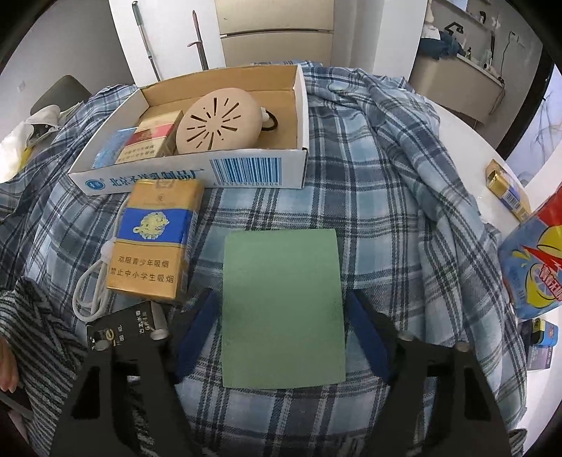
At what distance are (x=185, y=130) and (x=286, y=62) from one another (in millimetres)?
296

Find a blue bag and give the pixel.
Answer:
(534,259)

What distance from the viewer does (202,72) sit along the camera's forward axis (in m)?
0.215

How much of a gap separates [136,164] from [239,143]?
84 mm

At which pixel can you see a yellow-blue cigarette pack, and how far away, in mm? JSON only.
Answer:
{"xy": [155, 238], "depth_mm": 117}

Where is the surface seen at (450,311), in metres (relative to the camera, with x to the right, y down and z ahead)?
(0.101, 0.045, 0.092)

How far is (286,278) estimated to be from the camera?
122 millimetres

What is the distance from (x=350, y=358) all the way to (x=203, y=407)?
0.304 feet

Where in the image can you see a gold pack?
(508, 187)

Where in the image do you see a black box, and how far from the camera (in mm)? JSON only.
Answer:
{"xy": [123, 330], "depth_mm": 92}

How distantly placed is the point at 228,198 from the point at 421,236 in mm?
147

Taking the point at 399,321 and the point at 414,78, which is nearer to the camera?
the point at 399,321

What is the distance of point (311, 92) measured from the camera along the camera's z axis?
0.236 meters

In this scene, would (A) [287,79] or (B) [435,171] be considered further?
(A) [287,79]

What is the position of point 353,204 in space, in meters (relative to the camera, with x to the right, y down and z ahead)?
(0.055, -0.023, 0.155)

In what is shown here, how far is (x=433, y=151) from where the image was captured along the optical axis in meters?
0.139

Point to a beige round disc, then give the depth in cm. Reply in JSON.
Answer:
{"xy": [221, 121], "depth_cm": 15.9}

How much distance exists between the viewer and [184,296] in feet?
0.395

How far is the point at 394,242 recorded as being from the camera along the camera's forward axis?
0.136m

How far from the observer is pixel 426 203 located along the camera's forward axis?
13.2 centimetres

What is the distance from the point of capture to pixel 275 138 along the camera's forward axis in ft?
0.625

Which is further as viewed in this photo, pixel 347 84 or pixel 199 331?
pixel 347 84

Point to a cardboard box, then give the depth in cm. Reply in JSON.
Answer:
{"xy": [256, 168], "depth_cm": 14.2}
